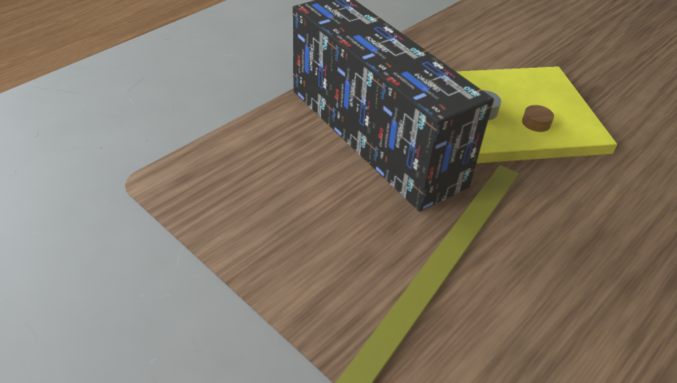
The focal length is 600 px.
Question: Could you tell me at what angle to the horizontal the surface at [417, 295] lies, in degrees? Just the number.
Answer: 0

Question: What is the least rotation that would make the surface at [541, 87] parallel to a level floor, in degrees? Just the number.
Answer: 0

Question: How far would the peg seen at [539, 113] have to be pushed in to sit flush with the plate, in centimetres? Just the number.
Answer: 0.9

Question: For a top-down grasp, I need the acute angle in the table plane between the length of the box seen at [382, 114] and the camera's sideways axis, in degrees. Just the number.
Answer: 56

